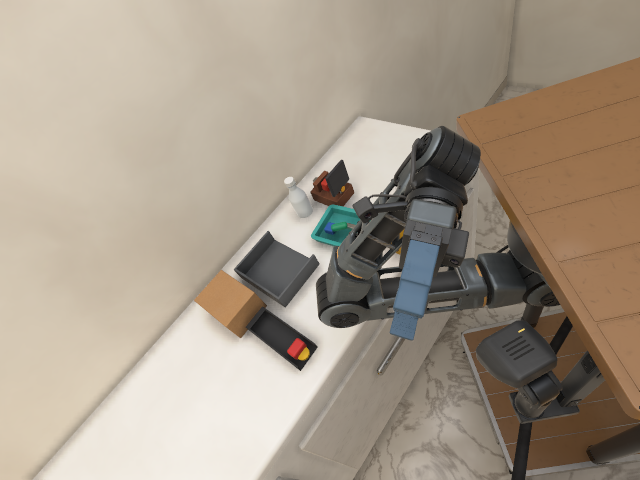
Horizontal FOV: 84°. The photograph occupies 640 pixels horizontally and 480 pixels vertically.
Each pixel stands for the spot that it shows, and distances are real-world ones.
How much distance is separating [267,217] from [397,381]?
823 mm

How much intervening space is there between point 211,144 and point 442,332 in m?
1.431

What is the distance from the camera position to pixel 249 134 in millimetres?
1096

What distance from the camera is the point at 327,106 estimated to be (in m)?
1.315

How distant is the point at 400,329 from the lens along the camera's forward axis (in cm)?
43.1

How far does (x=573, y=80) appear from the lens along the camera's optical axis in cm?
70.0

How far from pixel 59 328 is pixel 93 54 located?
644mm

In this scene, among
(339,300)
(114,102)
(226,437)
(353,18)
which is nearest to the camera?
(339,300)

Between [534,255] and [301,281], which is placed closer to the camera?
[534,255]

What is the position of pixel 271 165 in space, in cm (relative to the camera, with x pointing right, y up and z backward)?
(-16.6, 25.4, -121.1)

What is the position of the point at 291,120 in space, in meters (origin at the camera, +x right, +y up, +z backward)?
(-0.097, 0.406, -1.206)

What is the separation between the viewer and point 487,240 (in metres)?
2.024

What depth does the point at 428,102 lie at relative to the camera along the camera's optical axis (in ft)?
6.219

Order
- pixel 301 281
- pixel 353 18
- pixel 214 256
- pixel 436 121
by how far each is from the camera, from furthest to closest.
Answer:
1. pixel 436 121
2. pixel 353 18
3. pixel 214 256
4. pixel 301 281

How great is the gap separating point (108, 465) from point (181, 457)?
21.9cm

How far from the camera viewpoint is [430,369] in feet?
5.638

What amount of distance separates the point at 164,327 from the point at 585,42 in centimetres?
285.1

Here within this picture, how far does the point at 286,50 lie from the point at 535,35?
214.1 cm

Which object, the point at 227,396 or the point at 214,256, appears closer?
the point at 227,396

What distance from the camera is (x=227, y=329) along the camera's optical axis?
106.1 centimetres

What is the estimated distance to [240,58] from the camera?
3.218 feet

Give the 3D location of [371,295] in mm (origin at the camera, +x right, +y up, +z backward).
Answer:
(100, -108, -690)

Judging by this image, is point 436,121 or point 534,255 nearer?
point 534,255
